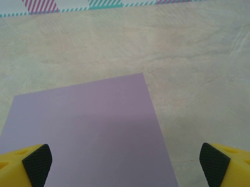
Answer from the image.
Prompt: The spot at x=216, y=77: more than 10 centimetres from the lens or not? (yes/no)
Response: yes

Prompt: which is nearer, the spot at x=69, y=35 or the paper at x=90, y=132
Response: the paper at x=90, y=132

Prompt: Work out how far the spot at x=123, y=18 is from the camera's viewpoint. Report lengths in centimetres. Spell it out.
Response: thirty-three centimetres

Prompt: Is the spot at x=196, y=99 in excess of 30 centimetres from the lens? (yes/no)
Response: no

